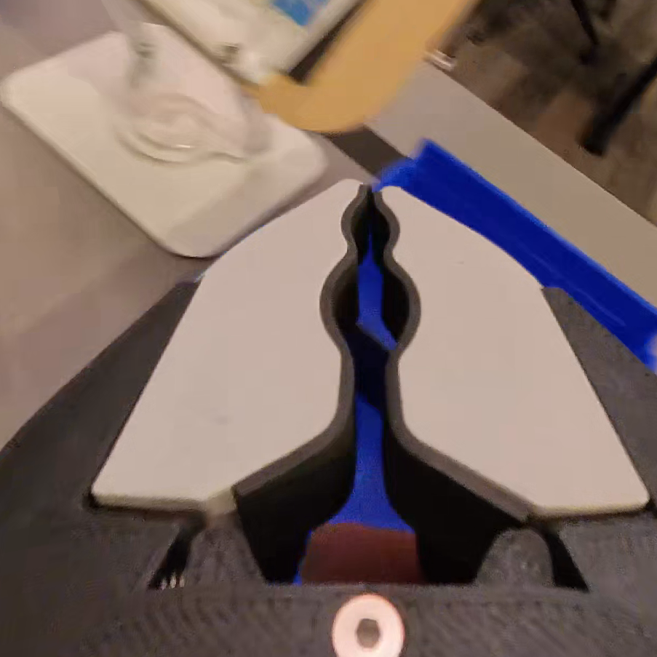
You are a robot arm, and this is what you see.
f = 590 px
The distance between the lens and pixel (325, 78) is 0.30 m.
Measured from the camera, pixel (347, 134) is 0.53 m away.
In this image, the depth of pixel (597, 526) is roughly 0.07 m.
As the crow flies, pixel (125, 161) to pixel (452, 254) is 0.41 m.
